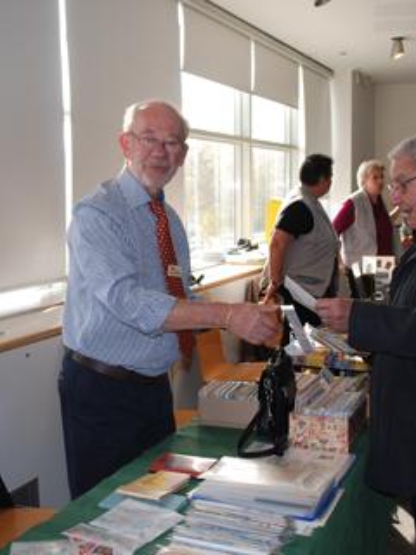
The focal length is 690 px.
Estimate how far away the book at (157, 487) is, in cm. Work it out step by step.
Opposite edges: (115, 491), (190, 477)
True size ~ 19.2 cm
Apparent size = sqrt((190 - 115)**2 + (491 - 477)**2) = 76 px
Depth = focal length * true size / apparent size = 690 * 19.2 / 76 = 174.3 cm
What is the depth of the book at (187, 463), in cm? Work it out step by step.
Opposite edges: (153, 461), (211, 467)
True size ~ 16.1 cm
Apparent size = sqrt((211 - 153)**2 + (467 - 461)**2) = 58 px
Depth = focal length * true size / apparent size = 690 * 16.1 / 58 = 191.5 cm
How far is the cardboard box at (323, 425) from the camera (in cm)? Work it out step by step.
Opposite edges: (288, 437), (366, 417)
True size ~ 23.7 cm
Apparent size = sqrt((366 - 288)**2 + (437 - 417)**2) = 81 px
Depth = focal length * true size / apparent size = 690 * 23.7 / 81 = 201.9 cm
